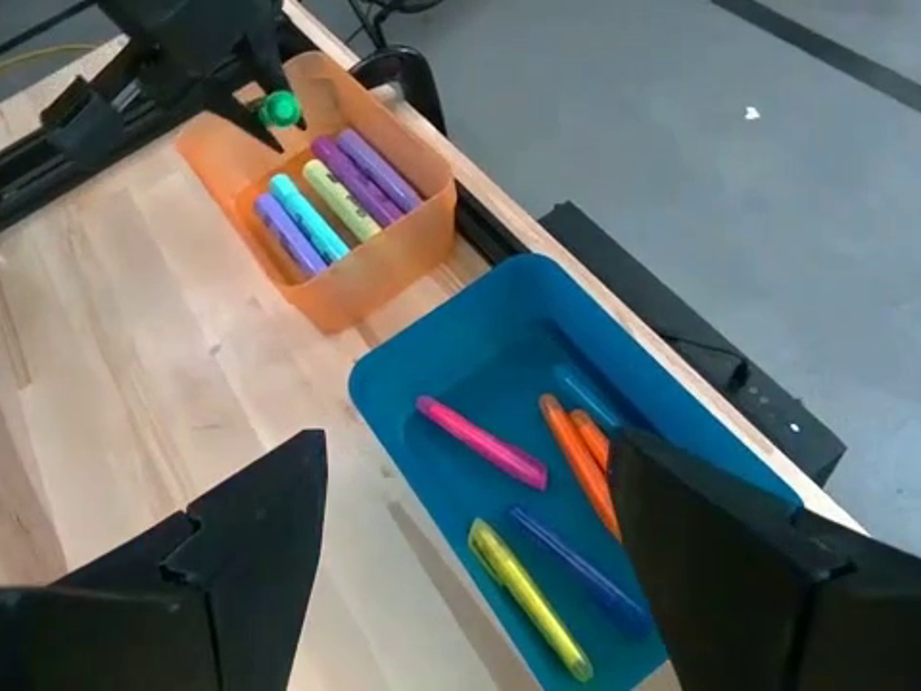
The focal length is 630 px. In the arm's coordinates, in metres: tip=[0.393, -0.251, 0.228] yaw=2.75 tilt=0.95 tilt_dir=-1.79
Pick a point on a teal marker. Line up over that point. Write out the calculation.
Teal marker: pixel (304, 210)
Spot straight below the gripper: (548, 636)
Offset right in the image ≈ -0.137 m
Offset up in the image ≈ 0.277 m
Image right, in the arm's axes = (cos(yaw), sin(yaw)) = (cos(2.75), sin(2.75)) = (-0.924, 0.382)
Image up, in the arm's axes = (-sin(yaw), cos(yaw)) = (-0.382, -0.924)
Move = offset right × image right + offset up × image up = -0.137 × (-0.924, 0.382) + 0.277 × (-0.382, -0.924) = (0.021, -0.308) m
New position = tip + move = (0.393, -0.251) + (0.021, -0.308) = (0.414, -0.559) m
Distance to move = √(0.021² + (-0.308)²) = 0.309 m
Lined up already (within 0.02 m)? 0.309 ≥ 0.02, so no
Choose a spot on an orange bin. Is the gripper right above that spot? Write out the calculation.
Orange bin: pixel (233, 162)
Spot straight below the gripper: (548, 636)
Offset right in the image ≈ -0.195 m
Offset up in the image ≈ 0.329 m
Image right, in the arm's axes = (cos(yaw), sin(yaw)) = (cos(2.75), sin(2.75)) = (-0.924, 0.382)
Image up, in the arm's axes = (-sin(yaw), cos(yaw)) = (-0.382, -0.924)
Move = offset right × image right + offset up × image up = -0.195 × (-0.924, 0.382) + 0.329 × (-0.382, -0.924) = (0.055, -0.378) m
New position = tip + move = (0.393, -0.251) + (0.055, -0.378) = (0.448, -0.629) m
Distance to move = √(0.055² + (-0.378)²) = 0.382 m
Lined up (within 0.02 m)? 0.382 ≥ 0.02, so no
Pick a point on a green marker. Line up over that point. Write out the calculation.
Green marker: pixel (279, 106)
Spot straight below the gripper: (548, 636)
Offset right in the image ≈ -0.115 m
Offset up in the image ≈ 0.265 m
Image right, in the arm's axes = (cos(yaw), sin(yaw)) = (cos(2.75), sin(2.75)) = (-0.924, 0.382)
Image up, in the arm's axes = (-sin(yaw), cos(yaw)) = (-0.382, -0.924)
Move = offset right × image right + offset up × image up = -0.115 × (-0.924, 0.382) + 0.265 × (-0.382, -0.924) = (0.005, -0.289) m
New position = tip + move = (0.393, -0.251) + (0.005, -0.289) = (0.398, -0.540) m
Distance to move = √(0.005² + (-0.289)²) = 0.289 m
Lined up already (within 0.02 m)? 0.289 ≥ 0.02, so no
